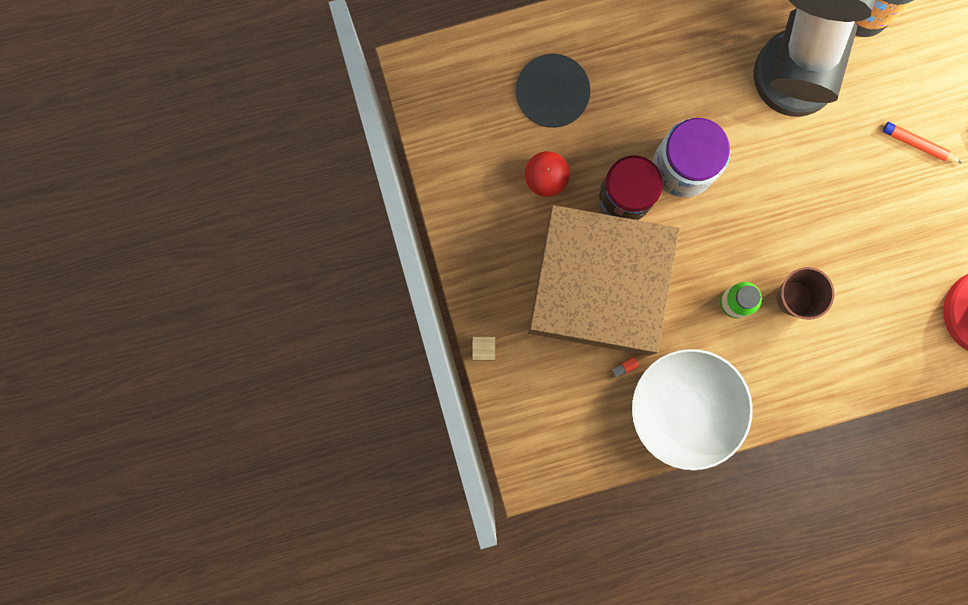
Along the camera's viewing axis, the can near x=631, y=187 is 1.73 m out.
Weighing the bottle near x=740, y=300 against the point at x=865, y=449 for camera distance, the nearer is the bottle near x=740, y=300.
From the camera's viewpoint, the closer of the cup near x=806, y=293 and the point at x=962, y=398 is the cup near x=806, y=293.
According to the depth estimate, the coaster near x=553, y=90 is 1.85 m from the camera.
